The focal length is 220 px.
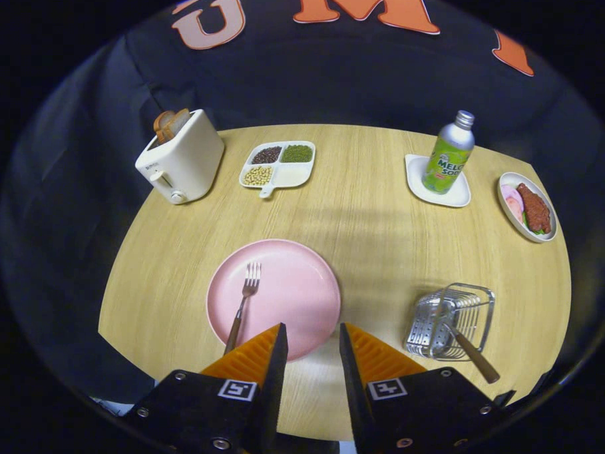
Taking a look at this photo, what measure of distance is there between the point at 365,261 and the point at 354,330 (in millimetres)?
204

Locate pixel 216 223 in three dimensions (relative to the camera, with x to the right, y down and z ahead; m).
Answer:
(-0.170, -0.010, 0.409)

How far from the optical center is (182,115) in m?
0.361

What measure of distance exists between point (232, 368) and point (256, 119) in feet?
2.666

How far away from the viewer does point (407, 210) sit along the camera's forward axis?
0.350m

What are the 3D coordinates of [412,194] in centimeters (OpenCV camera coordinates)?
(20.3, -7.2, 36.7)

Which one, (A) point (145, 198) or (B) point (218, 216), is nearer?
(B) point (218, 216)

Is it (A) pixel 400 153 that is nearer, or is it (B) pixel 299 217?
(B) pixel 299 217

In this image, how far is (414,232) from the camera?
0.324m

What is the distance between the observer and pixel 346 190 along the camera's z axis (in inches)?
15.71

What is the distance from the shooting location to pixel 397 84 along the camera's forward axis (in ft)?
1.344

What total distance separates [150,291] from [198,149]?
350mm

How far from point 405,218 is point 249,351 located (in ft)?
1.089

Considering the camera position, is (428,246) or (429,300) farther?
(428,246)

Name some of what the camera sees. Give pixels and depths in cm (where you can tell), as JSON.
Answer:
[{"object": "plate", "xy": [295, 291], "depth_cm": 30.4}, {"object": "brown wooden handle", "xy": [473, 357]}, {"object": "bottle", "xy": [448, 158], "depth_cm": 26.9}, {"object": "divided dish", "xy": [277, 164], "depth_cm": 44.9}, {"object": "fork", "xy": [247, 291], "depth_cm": 31.1}, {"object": "toaster", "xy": [181, 165], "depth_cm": 35.7}]

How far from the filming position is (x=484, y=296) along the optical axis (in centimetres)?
23.4

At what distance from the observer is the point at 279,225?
0.382m

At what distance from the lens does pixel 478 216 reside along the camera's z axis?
31.0cm
